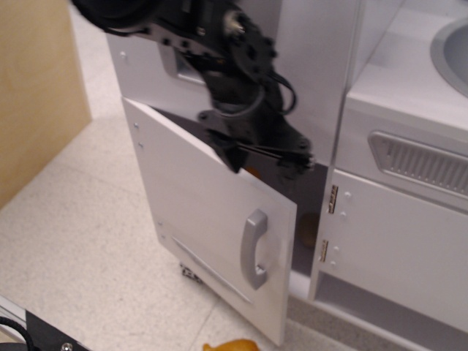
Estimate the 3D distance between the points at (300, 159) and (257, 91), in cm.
7.0
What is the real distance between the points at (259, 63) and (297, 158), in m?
0.09
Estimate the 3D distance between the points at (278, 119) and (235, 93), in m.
0.06
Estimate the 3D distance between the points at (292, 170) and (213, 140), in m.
0.08
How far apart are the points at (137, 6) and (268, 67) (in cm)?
14.0
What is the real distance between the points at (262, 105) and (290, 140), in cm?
3.5
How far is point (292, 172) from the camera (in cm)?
35.7
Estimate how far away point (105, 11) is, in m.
0.19
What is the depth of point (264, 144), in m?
0.35
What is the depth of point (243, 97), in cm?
30.8
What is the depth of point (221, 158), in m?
0.41
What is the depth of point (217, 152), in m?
0.40
